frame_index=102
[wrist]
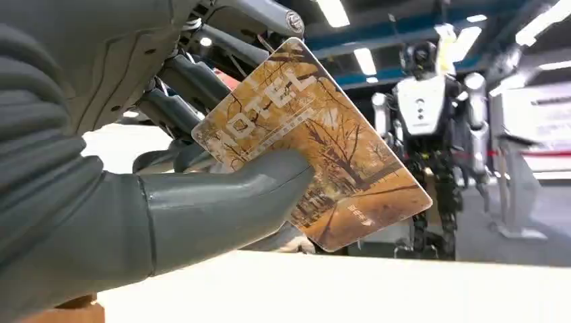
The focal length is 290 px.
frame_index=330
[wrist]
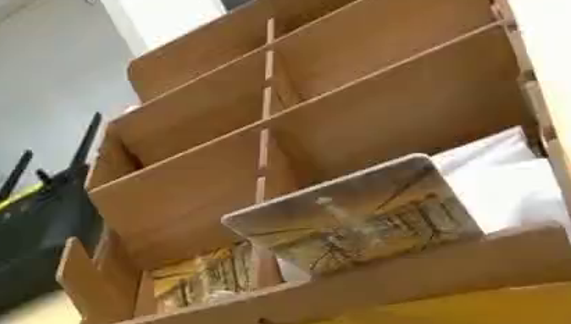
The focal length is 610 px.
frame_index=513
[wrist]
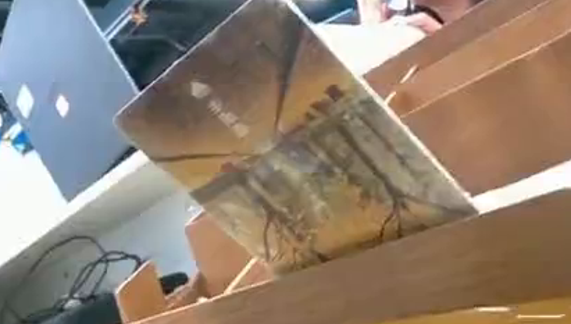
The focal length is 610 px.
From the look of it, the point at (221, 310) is 0.14m from the camera.
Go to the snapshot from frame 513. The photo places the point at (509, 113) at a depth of 0.17m.
